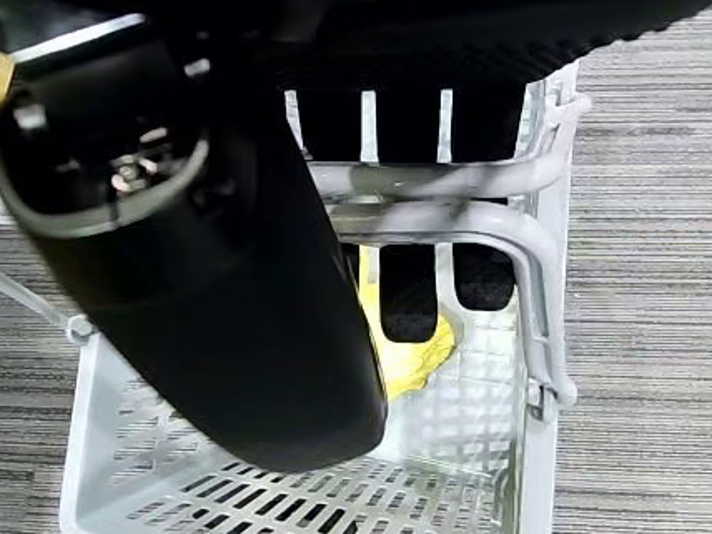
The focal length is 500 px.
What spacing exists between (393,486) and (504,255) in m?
0.364

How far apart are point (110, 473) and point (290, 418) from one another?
298 millimetres

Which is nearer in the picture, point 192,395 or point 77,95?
point 77,95

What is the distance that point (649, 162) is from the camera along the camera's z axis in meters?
0.651

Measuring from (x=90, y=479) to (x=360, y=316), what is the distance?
304 mm

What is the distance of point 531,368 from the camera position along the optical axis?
0.169 metres

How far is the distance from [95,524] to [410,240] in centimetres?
31.4

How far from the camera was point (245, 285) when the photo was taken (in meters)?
0.070

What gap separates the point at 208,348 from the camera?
0.252 feet

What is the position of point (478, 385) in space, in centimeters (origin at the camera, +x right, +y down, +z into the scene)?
(12.8, 12.3, 52.5)

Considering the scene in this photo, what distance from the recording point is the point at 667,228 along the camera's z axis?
619 mm

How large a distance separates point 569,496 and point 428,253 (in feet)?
1.678

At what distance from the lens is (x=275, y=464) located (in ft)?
0.383

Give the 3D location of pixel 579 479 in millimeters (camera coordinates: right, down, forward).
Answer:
(241, 229, 546)

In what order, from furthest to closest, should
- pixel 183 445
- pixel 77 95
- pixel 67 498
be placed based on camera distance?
pixel 183 445, pixel 67 498, pixel 77 95

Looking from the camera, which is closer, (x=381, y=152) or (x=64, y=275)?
(x=64, y=275)

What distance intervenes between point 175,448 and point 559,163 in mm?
358

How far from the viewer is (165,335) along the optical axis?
0.072 meters

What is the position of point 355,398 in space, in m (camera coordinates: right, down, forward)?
(0.000, 0.028, 0.109)

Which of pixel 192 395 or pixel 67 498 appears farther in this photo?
pixel 67 498

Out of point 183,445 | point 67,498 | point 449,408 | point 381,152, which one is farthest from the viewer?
point 449,408

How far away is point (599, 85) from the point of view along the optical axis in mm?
696

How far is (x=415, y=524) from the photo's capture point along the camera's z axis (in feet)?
1.222
